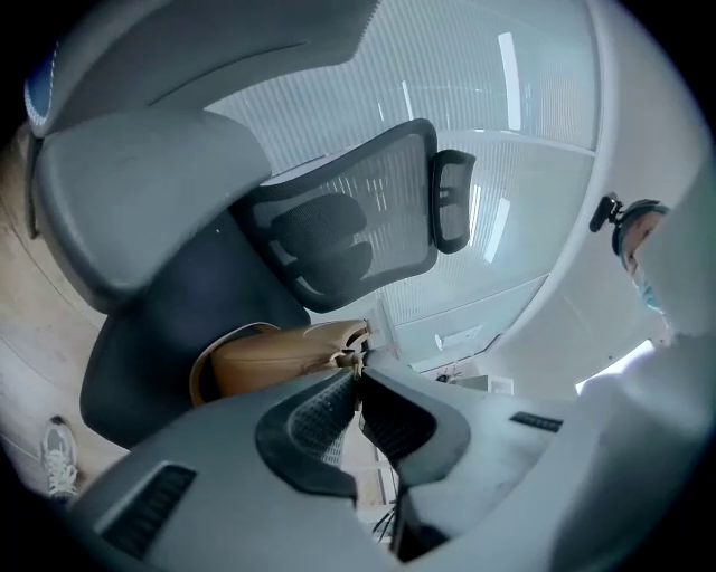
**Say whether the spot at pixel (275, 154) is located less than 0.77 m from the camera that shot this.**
Yes.

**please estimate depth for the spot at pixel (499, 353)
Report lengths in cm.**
About 227.5 cm.

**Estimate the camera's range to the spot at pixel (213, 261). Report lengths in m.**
About 0.245 m.

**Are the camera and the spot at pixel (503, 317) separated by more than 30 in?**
Yes.

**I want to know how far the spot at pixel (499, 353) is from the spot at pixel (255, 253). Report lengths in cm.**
About 351.7 cm.

